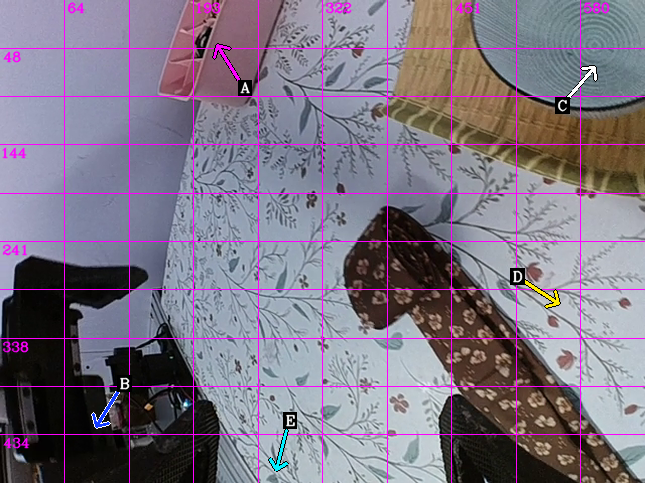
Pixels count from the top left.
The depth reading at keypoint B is 16 centimetres.
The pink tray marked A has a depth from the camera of 36 centimetres.
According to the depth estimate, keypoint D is 16 centimetres from the camera.
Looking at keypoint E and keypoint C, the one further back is keypoint E.
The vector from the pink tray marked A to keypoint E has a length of 53 centimetres.
